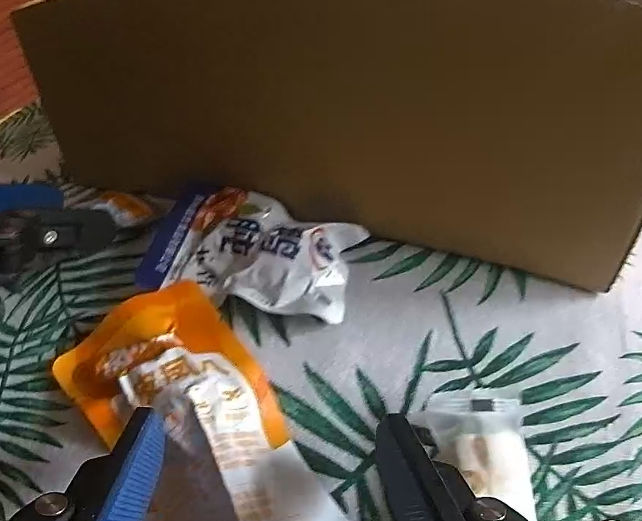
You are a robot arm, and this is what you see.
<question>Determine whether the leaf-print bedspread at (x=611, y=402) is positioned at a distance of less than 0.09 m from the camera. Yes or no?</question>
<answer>No</answer>
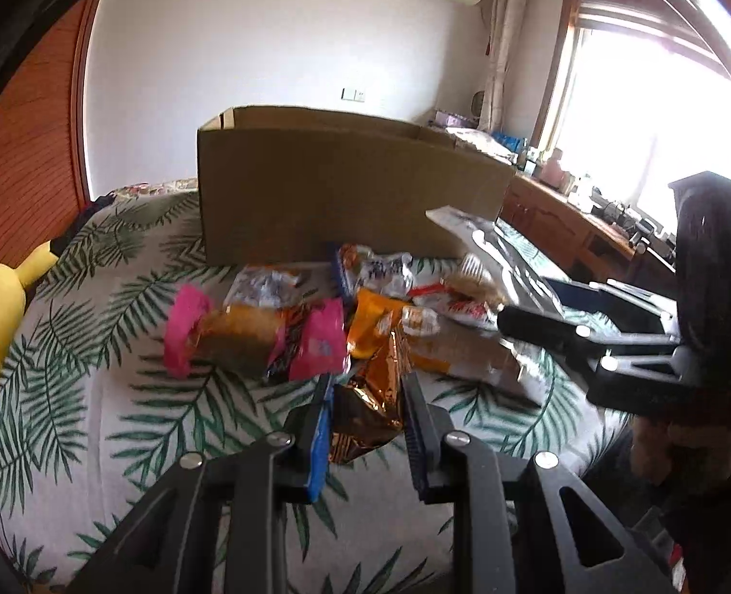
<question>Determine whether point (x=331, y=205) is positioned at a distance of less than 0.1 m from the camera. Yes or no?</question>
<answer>No</answer>
